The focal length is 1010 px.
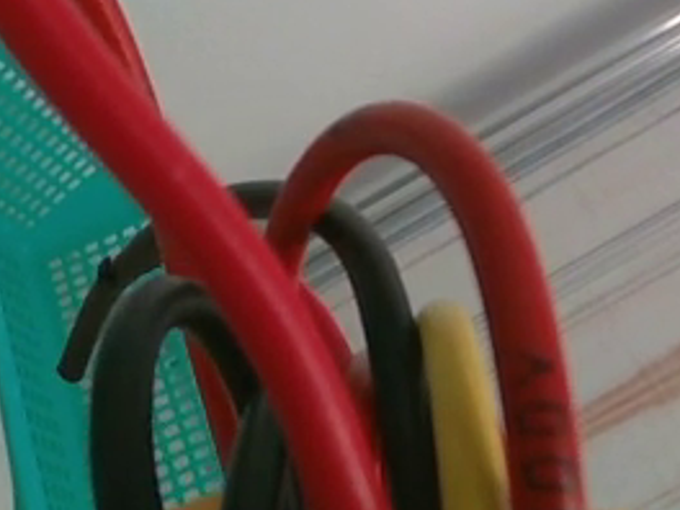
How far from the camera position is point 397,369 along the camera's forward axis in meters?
0.075

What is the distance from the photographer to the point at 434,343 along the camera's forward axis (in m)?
0.076

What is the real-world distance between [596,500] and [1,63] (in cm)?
52.3

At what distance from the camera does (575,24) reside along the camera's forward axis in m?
0.923

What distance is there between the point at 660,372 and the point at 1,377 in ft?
1.823

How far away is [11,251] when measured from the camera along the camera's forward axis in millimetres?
674

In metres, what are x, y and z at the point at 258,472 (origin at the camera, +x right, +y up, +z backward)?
(-0.006, -0.015, -0.073)

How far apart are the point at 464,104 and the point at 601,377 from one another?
0.288m

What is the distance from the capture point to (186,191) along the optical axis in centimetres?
6.4

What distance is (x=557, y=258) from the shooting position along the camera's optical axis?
0.847 metres

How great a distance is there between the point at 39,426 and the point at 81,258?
0.136 meters

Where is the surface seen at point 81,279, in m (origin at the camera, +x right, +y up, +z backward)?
(-0.176, -0.016, -0.688)

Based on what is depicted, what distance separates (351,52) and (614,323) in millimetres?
305

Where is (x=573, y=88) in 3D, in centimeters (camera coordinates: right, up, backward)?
(20.7, 14.8, -88.2)

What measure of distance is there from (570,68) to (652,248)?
0.630 ft

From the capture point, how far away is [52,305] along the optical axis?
683 millimetres

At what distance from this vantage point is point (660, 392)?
78.0 cm

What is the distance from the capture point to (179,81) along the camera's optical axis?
2.528ft
